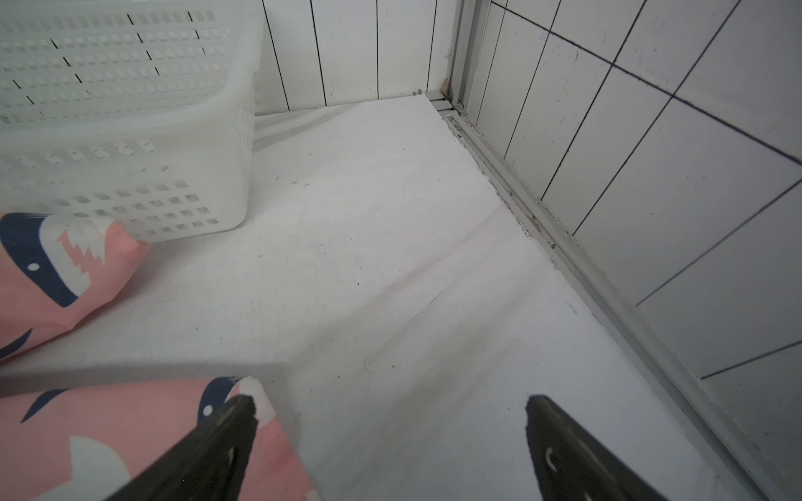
Alignment to the white basket near <126, 80>, two components please: lateral and vertical. Report lengths in centimeters.
Left 30.4 cm / up 10.7 cm.
